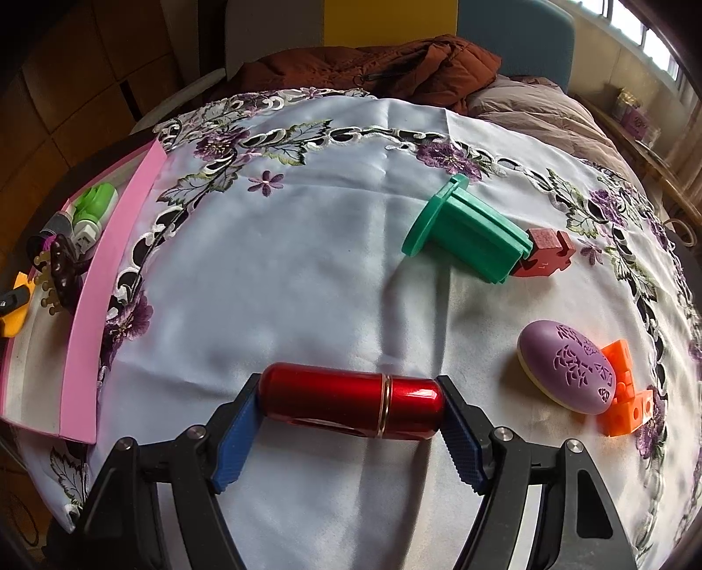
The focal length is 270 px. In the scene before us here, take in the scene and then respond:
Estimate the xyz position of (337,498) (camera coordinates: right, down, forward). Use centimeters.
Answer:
(-0.5, 8.1, 9.4)

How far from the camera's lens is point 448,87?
13.94 inches

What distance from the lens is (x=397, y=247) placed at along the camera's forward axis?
153 millimetres

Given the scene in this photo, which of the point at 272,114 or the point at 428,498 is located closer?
the point at 428,498

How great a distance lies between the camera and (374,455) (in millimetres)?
103

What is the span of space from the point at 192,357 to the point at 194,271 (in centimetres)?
5.5

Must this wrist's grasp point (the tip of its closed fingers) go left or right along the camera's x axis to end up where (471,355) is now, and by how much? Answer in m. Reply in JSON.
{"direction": "right", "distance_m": 0.060}

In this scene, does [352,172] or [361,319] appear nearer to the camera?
[361,319]

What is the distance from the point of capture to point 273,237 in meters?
0.156

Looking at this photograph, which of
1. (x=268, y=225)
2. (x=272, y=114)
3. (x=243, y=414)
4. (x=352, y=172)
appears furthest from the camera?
(x=272, y=114)

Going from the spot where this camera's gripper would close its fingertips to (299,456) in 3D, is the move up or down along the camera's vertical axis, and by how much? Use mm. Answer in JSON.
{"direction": "down", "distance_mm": 28}

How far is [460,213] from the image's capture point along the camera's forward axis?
12.5cm

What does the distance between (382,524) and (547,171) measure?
32.7 cm

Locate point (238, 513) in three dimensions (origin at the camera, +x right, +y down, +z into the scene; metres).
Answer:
(-0.051, 0.094, 0.088)

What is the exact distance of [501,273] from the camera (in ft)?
0.431

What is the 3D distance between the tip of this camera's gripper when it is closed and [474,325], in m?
0.070

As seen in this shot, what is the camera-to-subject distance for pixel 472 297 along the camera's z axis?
0.139 meters

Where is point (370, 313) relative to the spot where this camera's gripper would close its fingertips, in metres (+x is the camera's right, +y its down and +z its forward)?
(0.009, -0.033, 0.005)

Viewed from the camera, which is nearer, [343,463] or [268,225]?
[343,463]

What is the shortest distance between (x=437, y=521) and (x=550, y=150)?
38.5cm

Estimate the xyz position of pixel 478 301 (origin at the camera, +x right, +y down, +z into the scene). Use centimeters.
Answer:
(7.2, -0.3, 13.8)

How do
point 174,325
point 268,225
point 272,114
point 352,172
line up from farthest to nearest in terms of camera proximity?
point 272,114
point 352,172
point 268,225
point 174,325

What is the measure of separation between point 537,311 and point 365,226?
0.119 metres

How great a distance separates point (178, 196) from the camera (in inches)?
7.44

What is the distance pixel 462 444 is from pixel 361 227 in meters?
0.130

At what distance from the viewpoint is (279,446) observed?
10.5 centimetres

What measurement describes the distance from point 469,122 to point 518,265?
217mm
